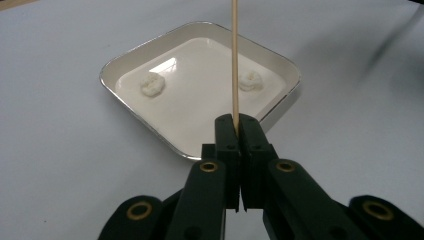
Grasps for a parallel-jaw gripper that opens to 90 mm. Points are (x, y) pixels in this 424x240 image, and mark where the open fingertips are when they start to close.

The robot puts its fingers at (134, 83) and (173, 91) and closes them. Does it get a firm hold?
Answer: Yes

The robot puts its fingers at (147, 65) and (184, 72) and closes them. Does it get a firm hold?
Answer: No

